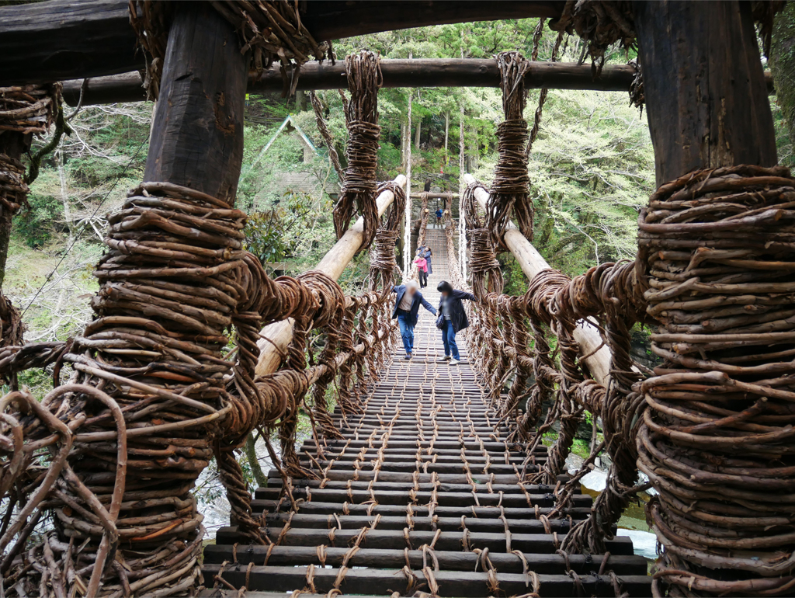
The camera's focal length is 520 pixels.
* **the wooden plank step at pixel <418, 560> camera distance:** 229 centimeters
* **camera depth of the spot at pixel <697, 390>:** 160 centimeters
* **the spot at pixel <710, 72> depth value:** 171 centimeters
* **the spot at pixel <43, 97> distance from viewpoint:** 307 centimeters
